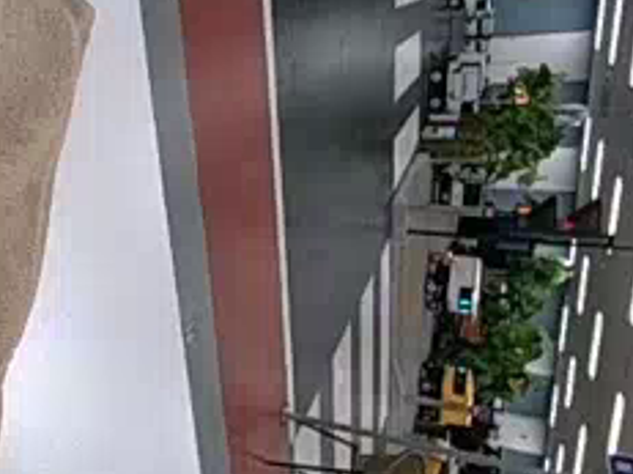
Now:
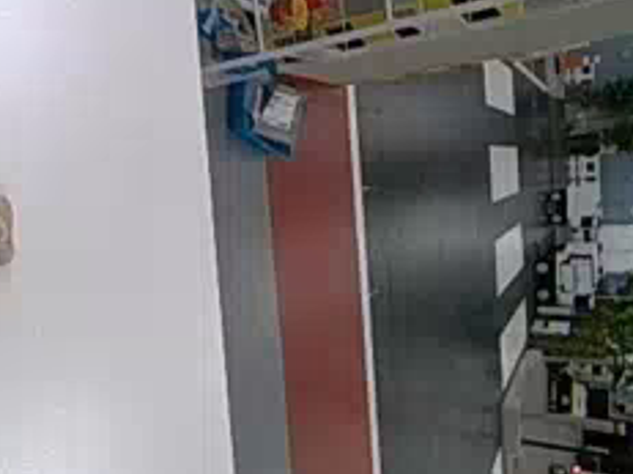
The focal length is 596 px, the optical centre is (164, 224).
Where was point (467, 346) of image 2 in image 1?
[365, 149]
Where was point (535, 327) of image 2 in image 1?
[425, 132]
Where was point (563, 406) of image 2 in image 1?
[443, 201]
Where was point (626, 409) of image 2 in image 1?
[493, 205]
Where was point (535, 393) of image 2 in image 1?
[421, 191]
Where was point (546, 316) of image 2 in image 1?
[436, 122]
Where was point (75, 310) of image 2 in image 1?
out of view
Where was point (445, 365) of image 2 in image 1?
[344, 164]
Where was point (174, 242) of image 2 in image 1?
out of view
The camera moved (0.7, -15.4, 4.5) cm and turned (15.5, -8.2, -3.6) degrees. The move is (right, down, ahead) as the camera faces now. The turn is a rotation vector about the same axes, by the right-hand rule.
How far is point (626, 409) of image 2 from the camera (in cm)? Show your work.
In image 1: (493, 205)
Lens distortion: small
With the camera's turn undone = (493, 205) rotated by (-15.5, 8.2, 3.6) degrees = (625, 403)
Parallax in y = 403 - 409 = -6 px, too small to triangulate
Estimated depth ≈ 736.6 cm
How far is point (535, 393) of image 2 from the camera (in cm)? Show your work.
In image 1: (421, 191)
Lens distortion: small
With the camera's turn undone = (421, 191) rotated by (-15.5, 8.2, 3.6) degrees = (535, 379)
Parallax in y = 379 - 393 = -14 px
Pixels from centre = 379 - 224 = 155 px
Depth = (focal length · move down - pixels from centre · move ahead) / parallax = (596 · (-15.4) - 155 · 4.5) / (-14) = (-9178.4 - 697.5) / (-14) = -9875.9 / (-14) = 705.4 cm
